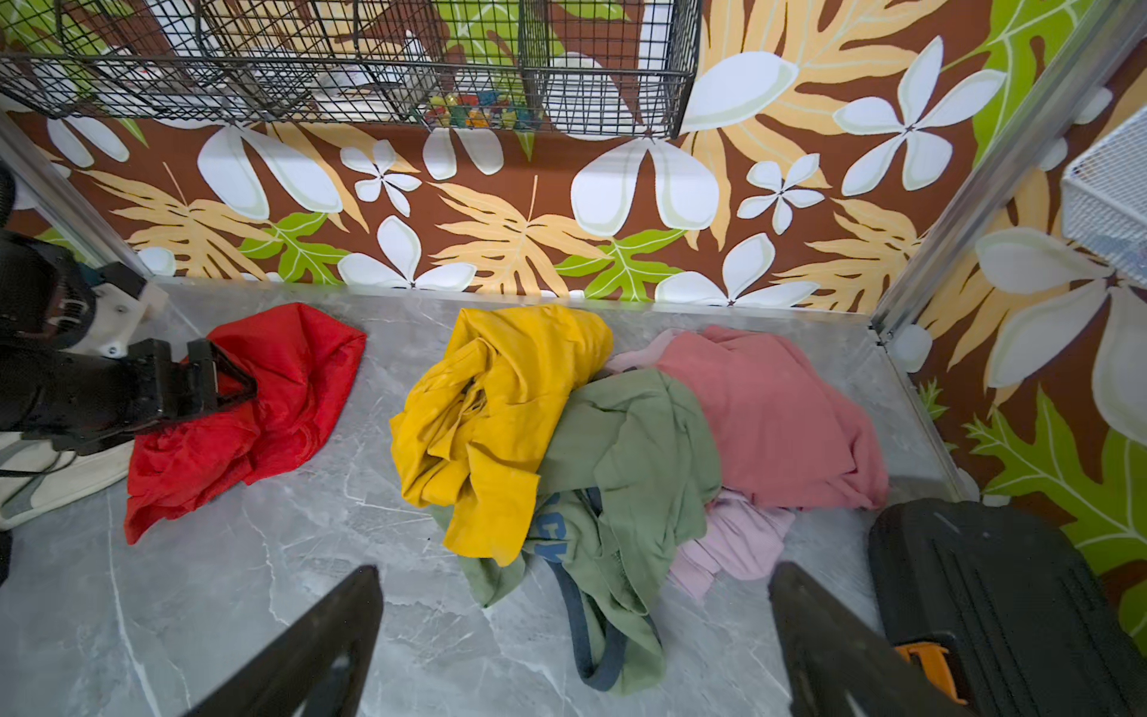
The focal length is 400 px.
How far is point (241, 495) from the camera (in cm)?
42.8
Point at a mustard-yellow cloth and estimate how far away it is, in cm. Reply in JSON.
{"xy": [472, 431], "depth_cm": 35.3}
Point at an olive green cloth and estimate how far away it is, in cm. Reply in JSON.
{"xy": [631, 446], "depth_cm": 33.2}
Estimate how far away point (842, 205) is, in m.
0.492
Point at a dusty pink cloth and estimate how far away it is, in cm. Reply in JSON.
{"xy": [798, 446], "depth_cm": 38.7}
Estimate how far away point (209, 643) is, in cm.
34.6
